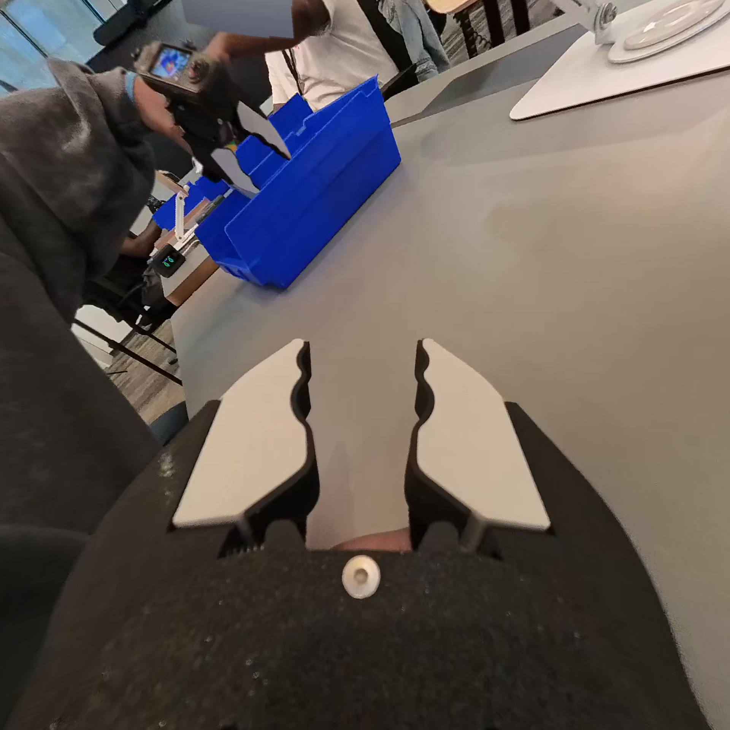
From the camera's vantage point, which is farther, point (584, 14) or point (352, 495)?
point (584, 14)

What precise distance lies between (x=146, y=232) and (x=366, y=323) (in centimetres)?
234.8

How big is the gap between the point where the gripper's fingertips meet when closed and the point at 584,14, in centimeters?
42.8

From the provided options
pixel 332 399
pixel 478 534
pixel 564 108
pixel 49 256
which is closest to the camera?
pixel 478 534

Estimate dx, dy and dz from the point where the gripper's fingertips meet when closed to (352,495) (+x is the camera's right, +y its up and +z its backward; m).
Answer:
(-0.007, -0.086, -0.037)

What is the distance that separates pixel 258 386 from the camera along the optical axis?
9.7cm

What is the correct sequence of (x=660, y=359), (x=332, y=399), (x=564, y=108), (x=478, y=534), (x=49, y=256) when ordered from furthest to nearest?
(x=49, y=256) → (x=564, y=108) → (x=332, y=399) → (x=660, y=359) → (x=478, y=534)

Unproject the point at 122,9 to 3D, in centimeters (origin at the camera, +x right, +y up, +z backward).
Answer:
(-198.6, 290.7, -250.6)

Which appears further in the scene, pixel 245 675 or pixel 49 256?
pixel 49 256

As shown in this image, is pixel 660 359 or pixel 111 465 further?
pixel 111 465

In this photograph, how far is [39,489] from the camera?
20.4cm

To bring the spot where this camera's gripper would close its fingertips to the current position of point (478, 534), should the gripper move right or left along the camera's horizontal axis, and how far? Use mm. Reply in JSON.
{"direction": "right", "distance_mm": 24}

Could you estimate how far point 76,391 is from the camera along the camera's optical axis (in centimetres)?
26.2

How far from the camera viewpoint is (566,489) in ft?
0.220

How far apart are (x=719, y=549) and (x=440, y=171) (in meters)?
0.397

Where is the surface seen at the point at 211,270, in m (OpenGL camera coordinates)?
(-0.366, 0.224, -0.730)

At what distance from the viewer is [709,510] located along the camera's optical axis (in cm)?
10.3

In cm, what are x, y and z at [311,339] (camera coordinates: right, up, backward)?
(-5.3, 2.5, -30.6)

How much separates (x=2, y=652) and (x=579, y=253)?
0.376 metres

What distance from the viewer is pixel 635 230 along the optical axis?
0.589ft

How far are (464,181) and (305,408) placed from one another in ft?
1.064

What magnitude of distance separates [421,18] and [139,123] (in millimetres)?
1182

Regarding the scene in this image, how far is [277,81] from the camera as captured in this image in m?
1.280

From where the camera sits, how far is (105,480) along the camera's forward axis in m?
0.243

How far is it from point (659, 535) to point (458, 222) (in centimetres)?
26.3

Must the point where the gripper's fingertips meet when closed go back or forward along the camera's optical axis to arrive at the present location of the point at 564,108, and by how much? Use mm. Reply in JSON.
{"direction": "forward", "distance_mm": 150}

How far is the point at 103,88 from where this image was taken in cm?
37.7
